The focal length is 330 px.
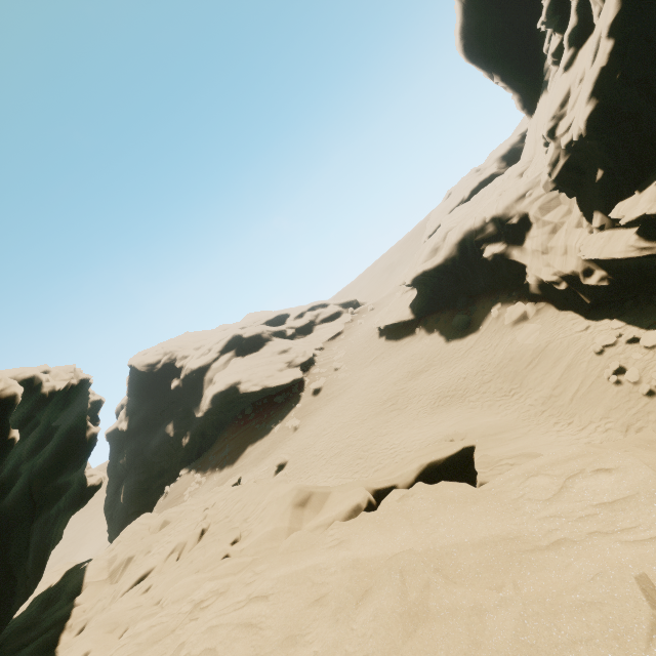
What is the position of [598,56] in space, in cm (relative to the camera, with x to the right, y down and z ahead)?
(929, -932, 1128)

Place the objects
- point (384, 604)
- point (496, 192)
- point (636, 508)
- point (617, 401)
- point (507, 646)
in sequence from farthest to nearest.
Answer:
1. point (496, 192)
2. point (617, 401)
3. point (636, 508)
4. point (384, 604)
5. point (507, 646)

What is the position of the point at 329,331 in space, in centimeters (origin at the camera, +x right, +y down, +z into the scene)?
(25, 59, 5397)

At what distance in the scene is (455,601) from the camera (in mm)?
2945

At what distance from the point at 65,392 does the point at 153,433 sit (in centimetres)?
4310

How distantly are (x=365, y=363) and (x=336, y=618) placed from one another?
115ft

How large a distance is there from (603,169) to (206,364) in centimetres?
4886

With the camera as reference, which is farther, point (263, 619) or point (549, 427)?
point (549, 427)

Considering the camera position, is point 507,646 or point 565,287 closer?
point 507,646

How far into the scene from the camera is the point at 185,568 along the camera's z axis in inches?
391

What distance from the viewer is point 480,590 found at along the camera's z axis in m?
3.08

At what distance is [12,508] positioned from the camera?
12.9m

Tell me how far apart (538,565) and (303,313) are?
5720cm

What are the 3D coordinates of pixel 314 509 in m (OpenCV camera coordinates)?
(-0.40, 5.31, 9.57)

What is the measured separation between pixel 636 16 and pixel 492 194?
1962 cm

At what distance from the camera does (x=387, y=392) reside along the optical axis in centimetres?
2786

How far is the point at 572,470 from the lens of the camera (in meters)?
4.04

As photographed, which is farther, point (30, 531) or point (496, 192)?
point (496, 192)

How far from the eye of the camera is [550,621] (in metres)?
2.60

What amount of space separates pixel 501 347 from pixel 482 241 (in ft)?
30.4

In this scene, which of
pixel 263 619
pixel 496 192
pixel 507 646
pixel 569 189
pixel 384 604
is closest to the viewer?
pixel 507 646

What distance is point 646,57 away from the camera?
1016cm

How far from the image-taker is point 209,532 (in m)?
12.4
